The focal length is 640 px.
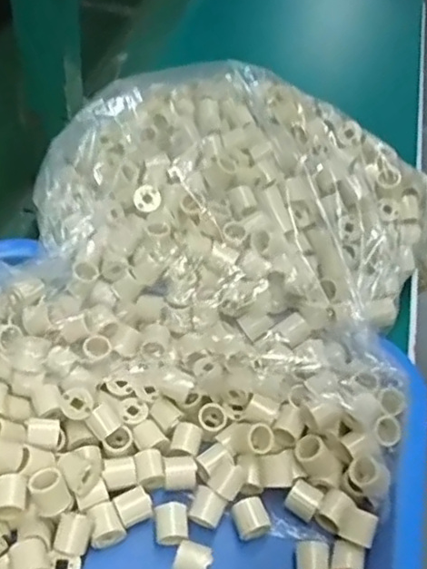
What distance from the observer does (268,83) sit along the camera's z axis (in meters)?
0.568

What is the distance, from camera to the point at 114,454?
0.399 metres

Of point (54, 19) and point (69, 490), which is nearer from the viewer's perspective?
point (69, 490)

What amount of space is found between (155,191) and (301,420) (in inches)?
7.68

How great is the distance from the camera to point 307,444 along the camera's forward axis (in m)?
0.401

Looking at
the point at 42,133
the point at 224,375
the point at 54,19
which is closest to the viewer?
the point at 224,375

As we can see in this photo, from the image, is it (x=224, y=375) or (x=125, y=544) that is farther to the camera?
(x=224, y=375)

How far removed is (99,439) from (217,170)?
21.5cm

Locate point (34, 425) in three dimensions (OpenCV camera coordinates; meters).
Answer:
(-0.105, 0.083, 0.377)

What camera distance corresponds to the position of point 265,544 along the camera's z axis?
0.391 metres

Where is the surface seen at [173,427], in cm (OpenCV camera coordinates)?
(-2.6, 9.2, 41.3)

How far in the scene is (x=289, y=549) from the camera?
1.281 feet

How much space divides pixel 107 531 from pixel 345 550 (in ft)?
0.457

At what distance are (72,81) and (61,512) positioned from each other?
0.321 metres

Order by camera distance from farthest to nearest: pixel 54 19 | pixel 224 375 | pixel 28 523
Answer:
1. pixel 54 19
2. pixel 224 375
3. pixel 28 523

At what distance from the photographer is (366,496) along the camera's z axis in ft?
1.270

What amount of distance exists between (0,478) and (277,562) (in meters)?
0.170

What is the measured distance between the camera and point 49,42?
47.0cm

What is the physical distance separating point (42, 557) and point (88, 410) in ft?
0.284

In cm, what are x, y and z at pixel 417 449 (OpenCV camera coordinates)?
(12.4, 10.0, 39.3)

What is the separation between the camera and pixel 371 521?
381mm

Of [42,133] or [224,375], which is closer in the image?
[224,375]

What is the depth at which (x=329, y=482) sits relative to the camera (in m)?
0.402
